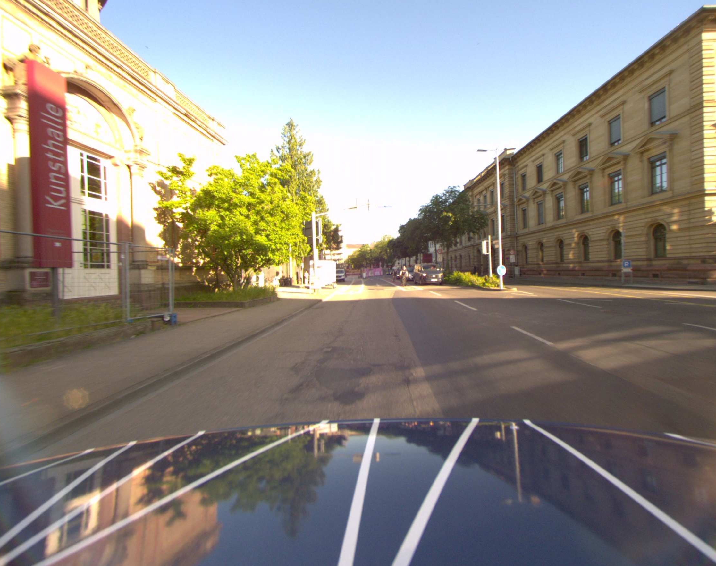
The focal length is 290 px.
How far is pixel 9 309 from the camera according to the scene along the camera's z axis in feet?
27.8

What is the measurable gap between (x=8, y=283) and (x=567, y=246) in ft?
122

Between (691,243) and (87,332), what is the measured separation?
2912 cm

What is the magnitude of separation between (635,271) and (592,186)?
8.80m

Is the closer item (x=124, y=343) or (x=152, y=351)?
(x=152, y=351)

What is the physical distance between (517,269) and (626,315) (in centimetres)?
3205

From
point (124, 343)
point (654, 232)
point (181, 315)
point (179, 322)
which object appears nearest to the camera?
point (124, 343)

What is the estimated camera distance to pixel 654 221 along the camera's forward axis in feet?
63.1

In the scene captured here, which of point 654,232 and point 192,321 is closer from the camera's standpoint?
point 192,321

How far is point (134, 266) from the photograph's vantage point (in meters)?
12.1

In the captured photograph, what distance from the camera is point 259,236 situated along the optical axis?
45.6 ft

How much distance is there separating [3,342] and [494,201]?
165 feet

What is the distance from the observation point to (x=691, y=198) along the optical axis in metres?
16.9

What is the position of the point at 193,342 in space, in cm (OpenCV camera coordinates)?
(-384, 140, 724)

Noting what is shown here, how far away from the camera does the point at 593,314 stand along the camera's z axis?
8.79 m

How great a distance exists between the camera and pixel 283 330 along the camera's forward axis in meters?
9.30

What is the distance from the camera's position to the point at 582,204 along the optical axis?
87.3ft

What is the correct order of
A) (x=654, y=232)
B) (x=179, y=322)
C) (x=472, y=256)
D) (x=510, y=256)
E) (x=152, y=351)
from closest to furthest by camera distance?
(x=152, y=351) → (x=179, y=322) → (x=654, y=232) → (x=510, y=256) → (x=472, y=256)

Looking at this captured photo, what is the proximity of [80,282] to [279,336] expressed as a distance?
8009mm

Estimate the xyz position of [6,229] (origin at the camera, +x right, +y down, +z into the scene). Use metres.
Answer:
(-9.58, -1.49, 8.65)

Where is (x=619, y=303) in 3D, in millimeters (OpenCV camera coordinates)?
(10370, 820, 10864)

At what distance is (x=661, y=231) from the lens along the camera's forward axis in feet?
65.1

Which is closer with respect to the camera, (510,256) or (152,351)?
(152,351)
